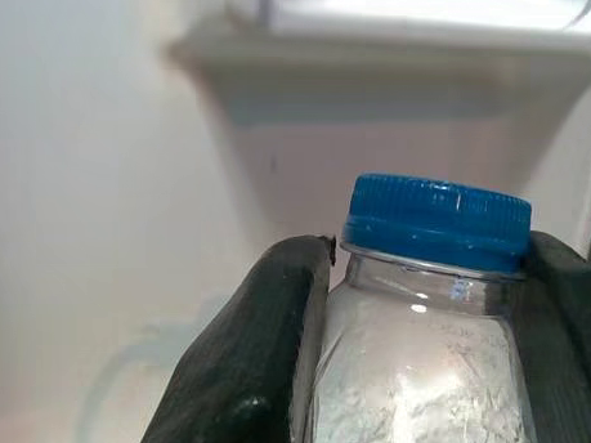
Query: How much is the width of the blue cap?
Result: 1.3 cm.
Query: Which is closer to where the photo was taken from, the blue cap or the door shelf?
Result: The blue cap.
